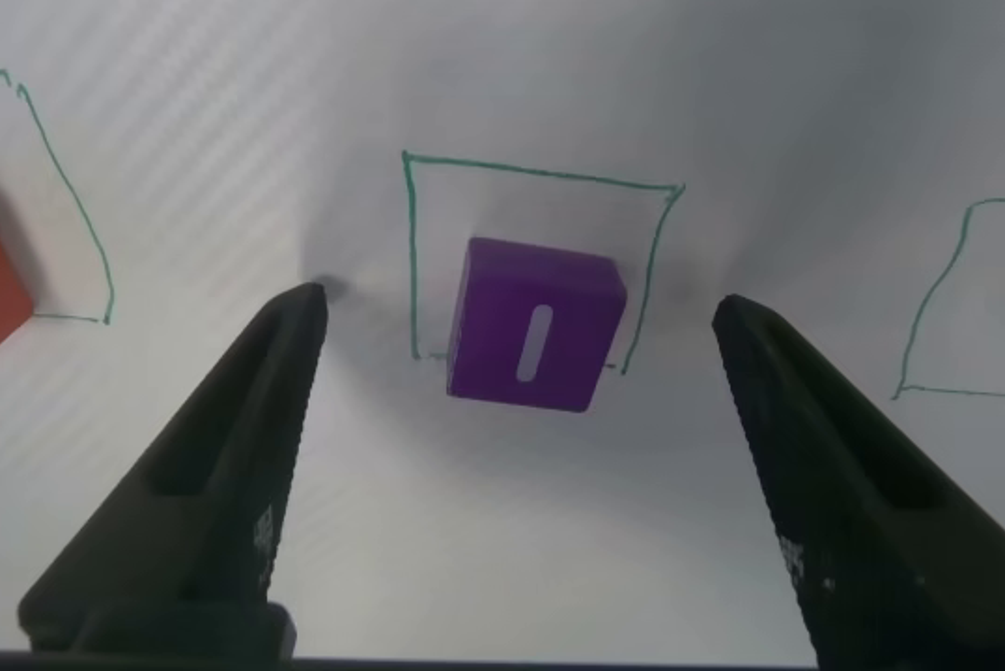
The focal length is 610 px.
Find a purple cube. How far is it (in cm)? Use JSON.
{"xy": [540, 307], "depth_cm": 11.2}
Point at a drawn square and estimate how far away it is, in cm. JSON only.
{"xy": [992, 326], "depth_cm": 13.4}
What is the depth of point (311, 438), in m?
0.149
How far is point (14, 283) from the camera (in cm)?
12.1
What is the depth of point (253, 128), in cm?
10.9
